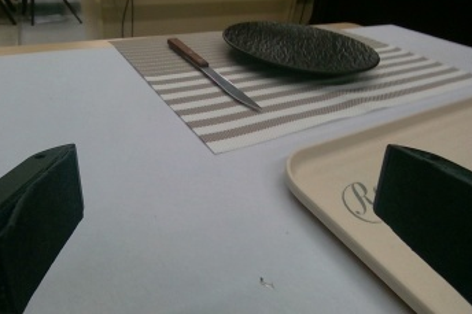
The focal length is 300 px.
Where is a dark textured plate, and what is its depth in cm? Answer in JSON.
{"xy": [302, 48], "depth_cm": 43.3}
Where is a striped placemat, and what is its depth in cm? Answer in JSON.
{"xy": [303, 102], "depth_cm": 31.1}
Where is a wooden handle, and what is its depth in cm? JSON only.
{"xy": [177, 44], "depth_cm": 40.3}
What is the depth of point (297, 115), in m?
0.286
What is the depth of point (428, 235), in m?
0.075
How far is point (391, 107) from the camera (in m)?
0.318
